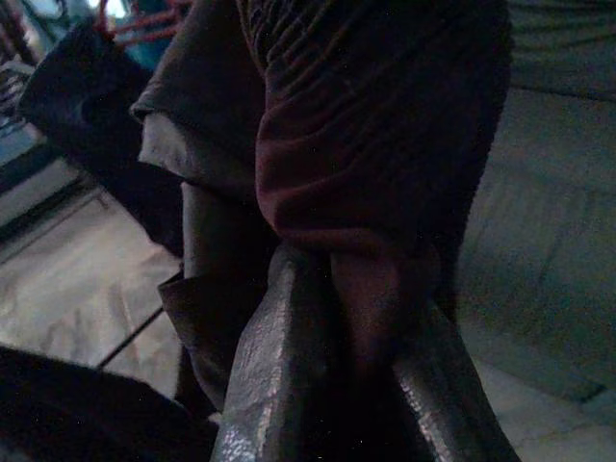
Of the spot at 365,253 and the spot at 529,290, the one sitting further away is the spot at 529,290.
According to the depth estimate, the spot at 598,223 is 471 mm from the camera.
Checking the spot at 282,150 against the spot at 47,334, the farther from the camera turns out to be the spot at 47,334.
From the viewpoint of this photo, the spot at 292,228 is 71 mm away.
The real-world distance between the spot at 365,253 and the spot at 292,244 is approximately 15 mm.
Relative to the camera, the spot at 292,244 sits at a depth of 72 mm.
